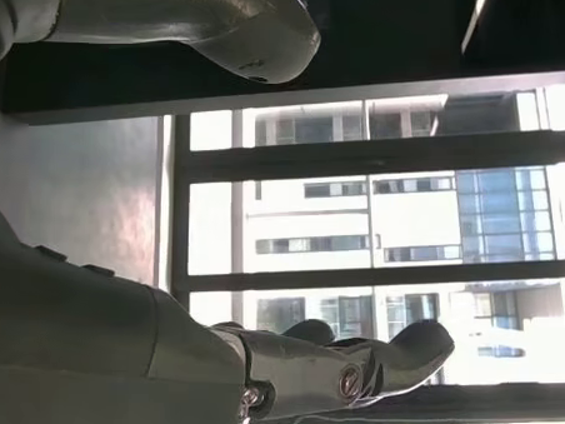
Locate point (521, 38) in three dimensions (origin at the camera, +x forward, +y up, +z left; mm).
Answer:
(409, 133, -183)

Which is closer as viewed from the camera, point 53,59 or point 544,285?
point 53,59

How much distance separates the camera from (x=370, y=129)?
105.53 inches

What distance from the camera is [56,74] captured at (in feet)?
1.561

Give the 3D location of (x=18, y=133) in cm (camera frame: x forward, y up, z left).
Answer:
(52.2, 7.3, 24.1)

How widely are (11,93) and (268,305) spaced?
2274mm

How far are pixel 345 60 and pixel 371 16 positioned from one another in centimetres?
4.1

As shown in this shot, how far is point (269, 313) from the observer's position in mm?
2688

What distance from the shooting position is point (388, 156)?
255.1 cm

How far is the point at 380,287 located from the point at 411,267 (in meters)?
0.175

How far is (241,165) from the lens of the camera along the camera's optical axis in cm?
263.0

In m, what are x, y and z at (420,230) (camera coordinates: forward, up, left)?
(2.633, -0.087, -0.659)

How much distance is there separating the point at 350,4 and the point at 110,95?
21.0 centimetres

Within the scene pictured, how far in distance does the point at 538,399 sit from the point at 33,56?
2.440 meters

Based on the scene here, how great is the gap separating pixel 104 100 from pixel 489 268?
2.352 m

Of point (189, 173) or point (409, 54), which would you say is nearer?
point (409, 54)

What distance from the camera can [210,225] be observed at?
2656 millimetres

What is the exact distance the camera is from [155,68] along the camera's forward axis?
0.457m

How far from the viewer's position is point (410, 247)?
2.633m

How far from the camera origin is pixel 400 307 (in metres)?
2.595
